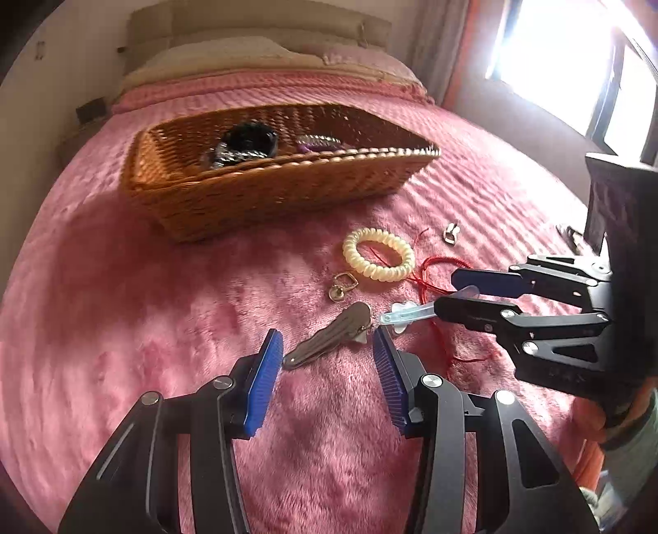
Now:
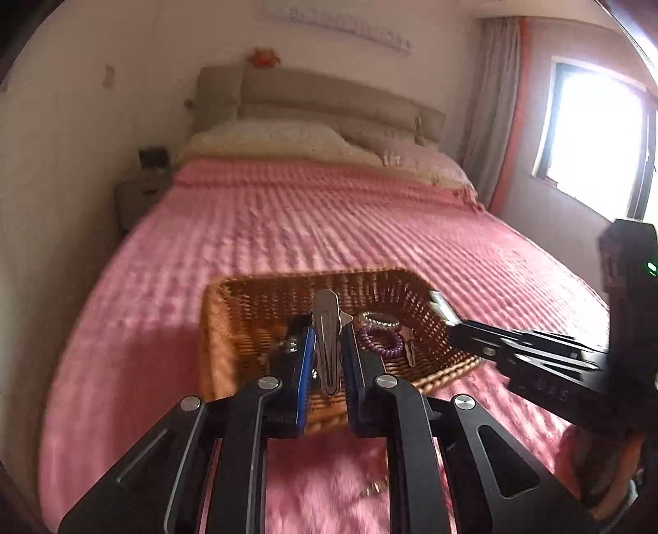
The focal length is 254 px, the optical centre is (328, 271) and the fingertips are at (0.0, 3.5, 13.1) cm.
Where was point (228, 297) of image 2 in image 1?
[161, 140]
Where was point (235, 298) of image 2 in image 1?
[169, 138]
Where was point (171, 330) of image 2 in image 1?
[109, 192]
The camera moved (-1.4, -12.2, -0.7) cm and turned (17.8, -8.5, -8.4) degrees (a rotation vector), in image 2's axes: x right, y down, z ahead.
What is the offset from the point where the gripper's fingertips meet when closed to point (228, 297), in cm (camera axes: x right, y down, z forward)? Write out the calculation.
Match in image 1: (161, 140)
Lens distortion: too large to triangulate
Estimated depth: about 27.1 cm
Right of the camera: about -11.4 cm
Down from the camera: about 3.0 cm
From the fingertips = (right, down, depth) - fingertips = (-11.4, 3.0, 27.1) - (0.0, 3.5, 13.1) = (-11.4, -0.5, 14.0) cm
Is that point where the fingertips would close? no
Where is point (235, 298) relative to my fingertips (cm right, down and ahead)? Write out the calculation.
Match in image 1: (169, 138)
Lens distortion: too large to triangulate
Estimated depth: about 27.6 cm
Right of the camera: about -10.6 cm
Down from the camera: about 3.1 cm
From the fingertips = (right, down, depth) - fingertips = (-10.6, 3.1, 27.6) - (0.0, 3.5, 13.1) = (-10.6, -0.4, 14.5) cm
Is that point where the fingertips would close? no
